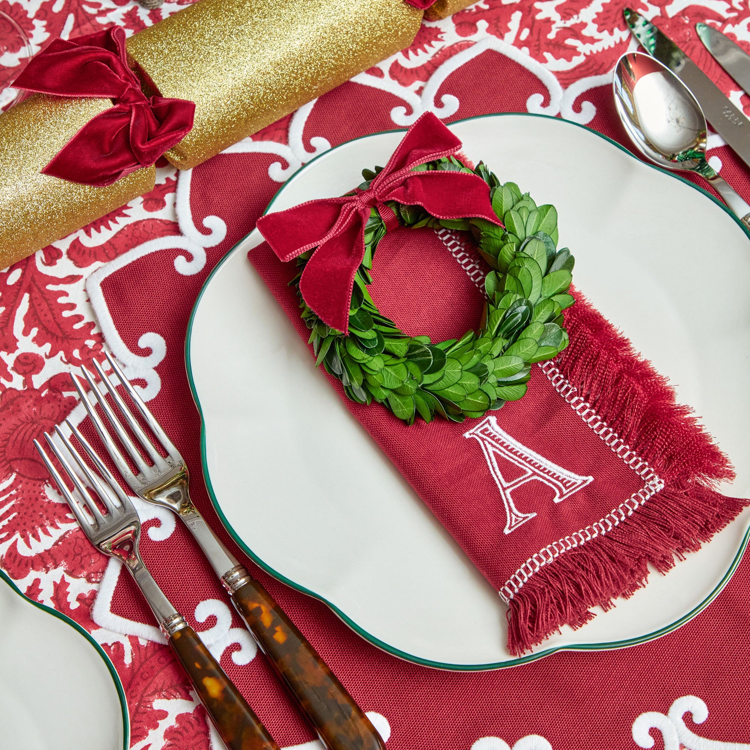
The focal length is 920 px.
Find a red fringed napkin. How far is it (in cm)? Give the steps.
Pixel: (542, 449)
Edge pixels: (261, 246), (666, 569)
Span in the image = sqrt((666 - 261)^2 + (569 - 246)^2) = 518 px
Physical span: about 21.5 cm
Distance from the camera = focal length * physical span / span in the image = 920 * 21.5 / 518 = 38.2 cm
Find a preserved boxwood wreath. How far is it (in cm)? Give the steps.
Pixel: (472, 354)
Edge pixels: (346, 394), (555, 241)
Span in the image = sqrt((555 - 346)^2 + (394 - 241)^2) = 259 px
Physical span: about 10.9 cm
Distance from the camera = focal length * physical span / span in the image = 920 * 10.9 / 259 = 38.7 cm
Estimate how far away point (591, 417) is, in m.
0.39
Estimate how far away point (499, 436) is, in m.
0.39
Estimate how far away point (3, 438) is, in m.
0.42
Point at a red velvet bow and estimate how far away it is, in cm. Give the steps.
Pixel: (354, 216)
Edge pixels: (300, 281), (459, 146)
Span in the image = sqrt((459 - 300)^2 + (281 - 146)^2) = 209 px
Physical span: about 9.0 cm
Distance from the camera = focal length * physical span / span in the image = 920 * 9.0 / 209 = 39.6 cm
